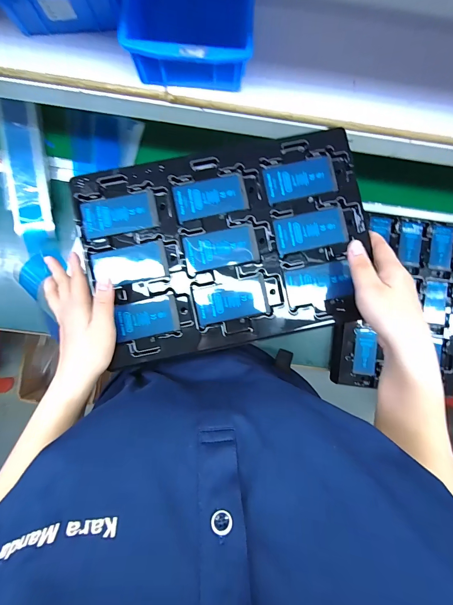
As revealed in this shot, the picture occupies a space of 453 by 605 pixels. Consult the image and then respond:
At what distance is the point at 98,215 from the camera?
1.151ft

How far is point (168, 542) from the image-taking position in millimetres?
173

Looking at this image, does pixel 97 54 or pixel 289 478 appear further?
pixel 97 54

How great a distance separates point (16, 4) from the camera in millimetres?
313

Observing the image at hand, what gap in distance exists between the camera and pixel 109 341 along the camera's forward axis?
0.323 m

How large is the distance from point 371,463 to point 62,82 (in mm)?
501

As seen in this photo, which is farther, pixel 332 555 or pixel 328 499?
pixel 328 499

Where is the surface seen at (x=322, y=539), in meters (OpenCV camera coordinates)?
(0.055, 0.135, 0.178)

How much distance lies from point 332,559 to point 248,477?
0.059 m

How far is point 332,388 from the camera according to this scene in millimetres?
566

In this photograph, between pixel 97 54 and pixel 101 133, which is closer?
pixel 97 54

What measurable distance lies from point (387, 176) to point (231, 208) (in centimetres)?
94.2

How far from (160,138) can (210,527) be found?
1.990ft

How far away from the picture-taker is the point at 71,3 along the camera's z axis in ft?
1.050

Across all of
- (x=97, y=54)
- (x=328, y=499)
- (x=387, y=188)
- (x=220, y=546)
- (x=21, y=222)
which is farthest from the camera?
(x=387, y=188)

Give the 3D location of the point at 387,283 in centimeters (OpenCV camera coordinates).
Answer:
(15.8, -1.9, 30.2)

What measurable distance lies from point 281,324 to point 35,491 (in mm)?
263

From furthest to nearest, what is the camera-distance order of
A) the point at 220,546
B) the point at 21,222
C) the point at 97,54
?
the point at 21,222, the point at 97,54, the point at 220,546

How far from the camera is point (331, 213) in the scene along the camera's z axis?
36.4 centimetres

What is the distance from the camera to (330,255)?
36.4cm

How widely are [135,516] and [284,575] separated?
87 millimetres

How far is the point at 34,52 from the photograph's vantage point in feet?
1.312

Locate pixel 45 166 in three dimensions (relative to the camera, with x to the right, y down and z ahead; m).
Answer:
(-0.333, -0.250, 0.549)
